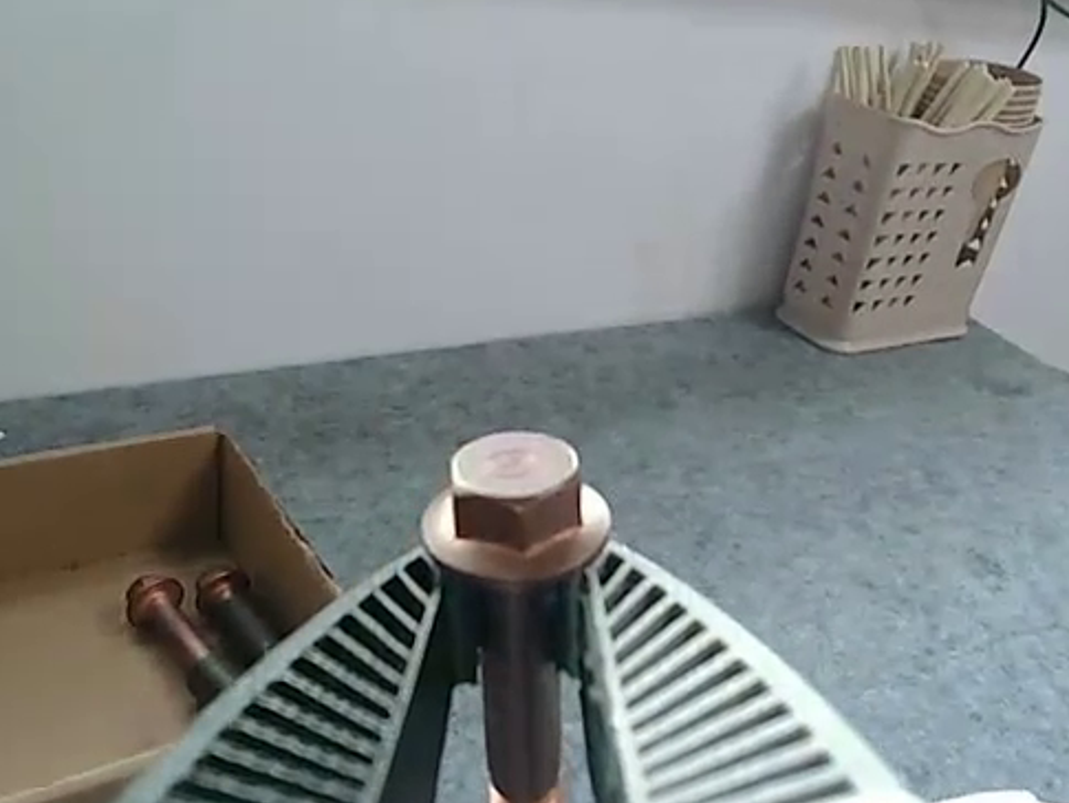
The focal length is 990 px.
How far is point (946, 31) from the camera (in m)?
0.668
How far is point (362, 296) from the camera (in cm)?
54.1
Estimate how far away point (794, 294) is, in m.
0.688
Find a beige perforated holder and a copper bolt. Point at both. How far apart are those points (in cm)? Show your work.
Beige perforated holder: at (911, 199), depth ≈ 62.8 cm
Copper bolt: at (157, 596), depth ≈ 34.9 cm
Gap in the image plane ≈ 41.5 cm
Depth gap = 62.8 - 34.9 = 27.9 cm
Total distance = sqrt(gap in the image plane^2 + depth gap^2) = sqrt(41.5^2 + 27.9^2) = 50.0 cm
